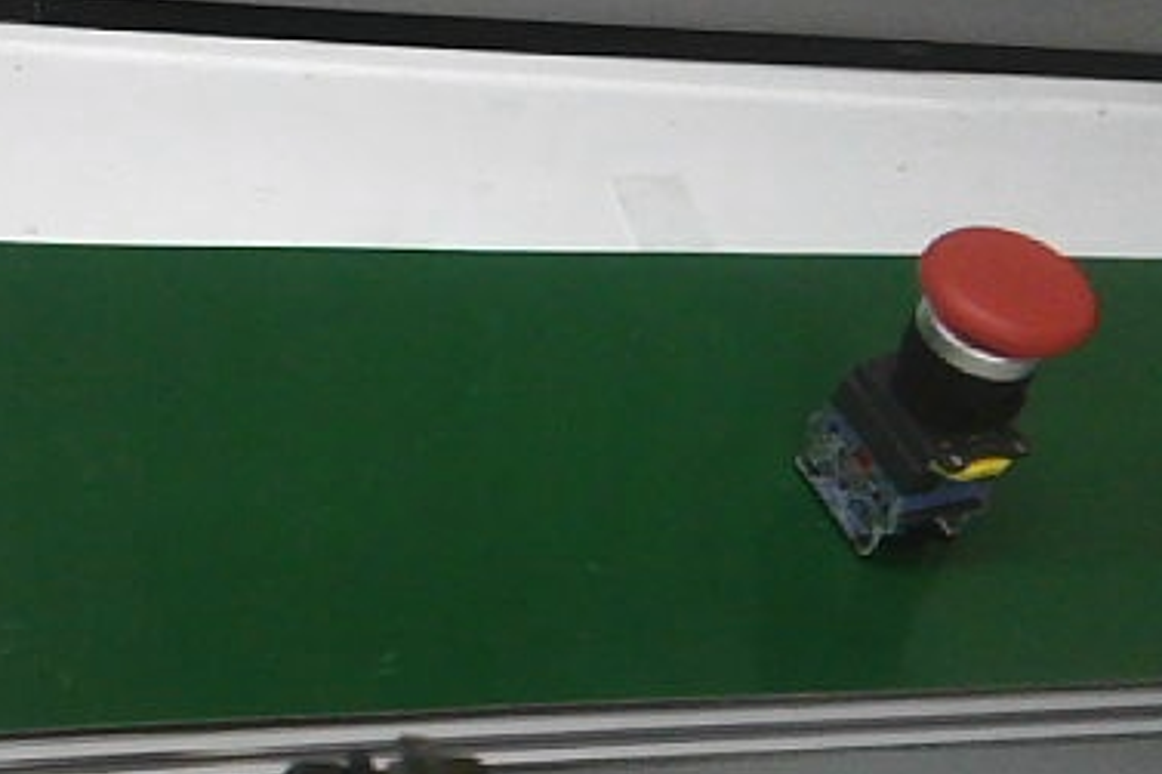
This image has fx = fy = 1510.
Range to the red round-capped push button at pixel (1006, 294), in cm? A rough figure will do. 32
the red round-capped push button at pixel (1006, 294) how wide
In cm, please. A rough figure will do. 4
